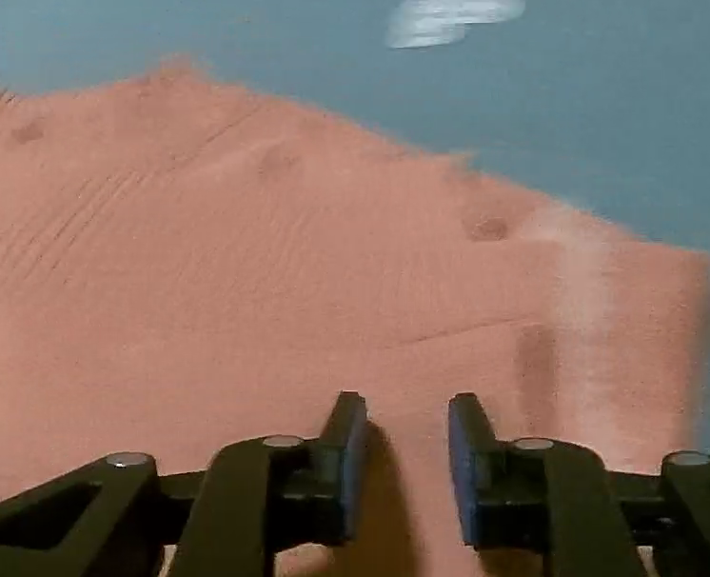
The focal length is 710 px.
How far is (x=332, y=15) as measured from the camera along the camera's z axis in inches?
13.83

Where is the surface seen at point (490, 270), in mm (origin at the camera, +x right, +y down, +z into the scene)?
(38, -5, 199)

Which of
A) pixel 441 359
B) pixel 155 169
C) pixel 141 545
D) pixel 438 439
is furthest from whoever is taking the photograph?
pixel 155 169

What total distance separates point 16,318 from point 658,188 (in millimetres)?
216

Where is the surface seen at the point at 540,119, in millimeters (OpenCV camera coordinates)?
(71, -65, 262)

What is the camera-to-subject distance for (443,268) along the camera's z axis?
0.204 metres

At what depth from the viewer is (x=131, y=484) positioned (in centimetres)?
8.7

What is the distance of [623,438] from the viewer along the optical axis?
0.158 metres

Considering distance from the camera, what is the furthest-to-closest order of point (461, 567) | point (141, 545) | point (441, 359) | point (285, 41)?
point (285, 41), point (441, 359), point (461, 567), point (141, 545)

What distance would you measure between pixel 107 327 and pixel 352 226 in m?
0.082

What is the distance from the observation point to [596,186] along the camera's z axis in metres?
0.232

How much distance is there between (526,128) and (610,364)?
0.118 m

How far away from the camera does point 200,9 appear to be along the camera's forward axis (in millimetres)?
388

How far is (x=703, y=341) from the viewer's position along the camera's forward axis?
175 millimetres

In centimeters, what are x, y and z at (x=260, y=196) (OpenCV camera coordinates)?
(-3.2, -3.1, 23.8)

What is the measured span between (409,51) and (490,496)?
257 millimetres

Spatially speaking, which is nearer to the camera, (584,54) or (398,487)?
(398,487)

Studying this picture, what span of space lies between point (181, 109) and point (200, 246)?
0.267 feet

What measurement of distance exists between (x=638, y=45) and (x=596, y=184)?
0.109 m

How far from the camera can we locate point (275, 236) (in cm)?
22.3

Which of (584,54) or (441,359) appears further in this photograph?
(584,54)

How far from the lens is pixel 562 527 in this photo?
7.6 cm
